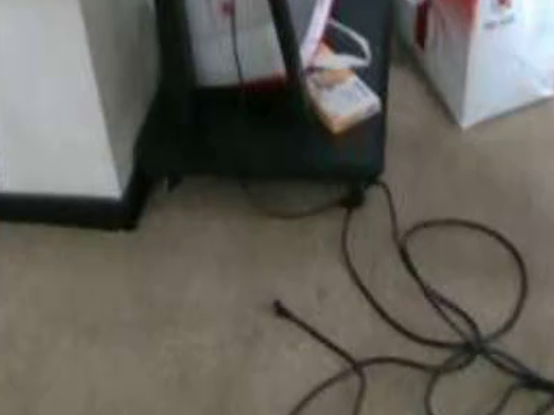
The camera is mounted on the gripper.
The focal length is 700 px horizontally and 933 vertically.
point (52, 360) camera range	100.5 centimetres
point (228, 186) depth value	120.4 centimetres
sensor-to-point (9, 167) distance	115.0 centimetres
estimated depth of point (261, 265)	108.7 centimetres
3D dist point (228, 186) to point (261, 265)	16.2 centimetres
point (195, 371) / point (111, 22) distance	42.4 centimetres
